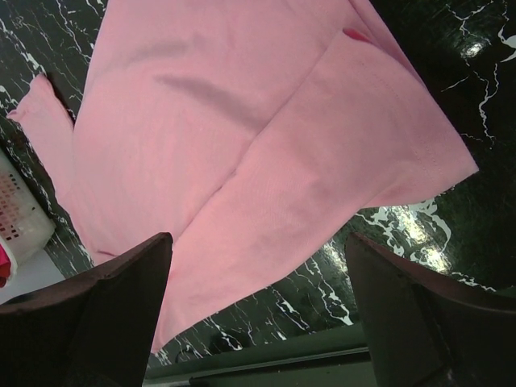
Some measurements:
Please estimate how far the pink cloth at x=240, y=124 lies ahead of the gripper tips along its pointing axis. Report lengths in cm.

~15.0 cm

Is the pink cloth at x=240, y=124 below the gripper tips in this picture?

No

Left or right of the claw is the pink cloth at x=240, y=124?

Left

